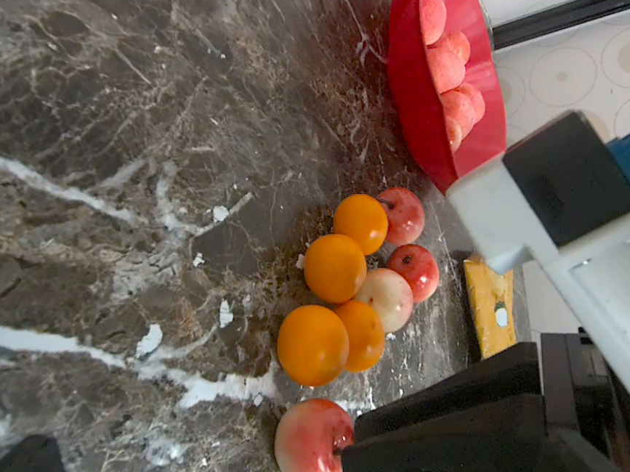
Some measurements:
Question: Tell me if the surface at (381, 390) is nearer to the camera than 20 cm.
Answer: no

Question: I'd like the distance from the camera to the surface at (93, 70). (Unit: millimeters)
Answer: 161 mm

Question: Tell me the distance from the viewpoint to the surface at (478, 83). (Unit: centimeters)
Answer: 51.3 cm

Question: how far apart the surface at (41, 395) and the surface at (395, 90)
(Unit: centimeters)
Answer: 31.0 cm

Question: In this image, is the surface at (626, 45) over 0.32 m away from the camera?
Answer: yes

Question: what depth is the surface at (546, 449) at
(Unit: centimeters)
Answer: 9.9 cm

